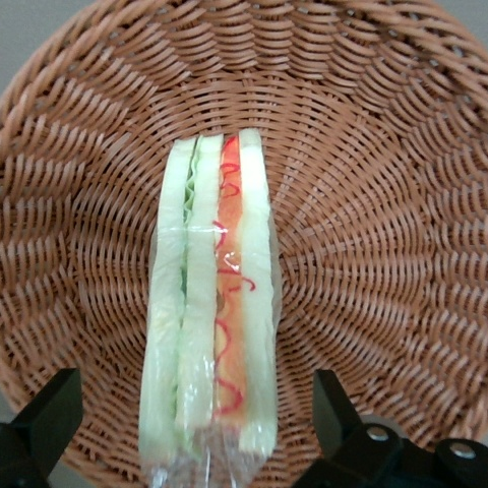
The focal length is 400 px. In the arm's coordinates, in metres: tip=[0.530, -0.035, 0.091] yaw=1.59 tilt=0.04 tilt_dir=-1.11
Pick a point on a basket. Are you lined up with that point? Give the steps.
Basket: pixel (388, 203)
Where the gripper would land: (200, 375)
Gap right in the picture ≈ 0.101 m
Gap up in the picture ≈ 0.065 m
Picture right, in the arm's axes = (cos(yaw), sin(yaw)) = (cos(1.59), sin(1.59)) = (-0.019, 1.000)
Picture up, in the arm's axes = (-sin(yaw), cos(yaw)) = (-1.000, -0.019)
Move = gap right · picture right + gap up · picture up = 0.101 · (-0.019, 1.000) + 0.065 · (-1.000, -0.019) = (-0.067, 0.100) m
Goal = tip + move = (0.530, -0.035) + (-0.067, 0.100) = (0.463, 0.065) m
Distance to move = √((-0.067)² + 0.100²) = 0.120 m
Lined up (within 0.02 m)? 0.120 ≥ 0.02, so no
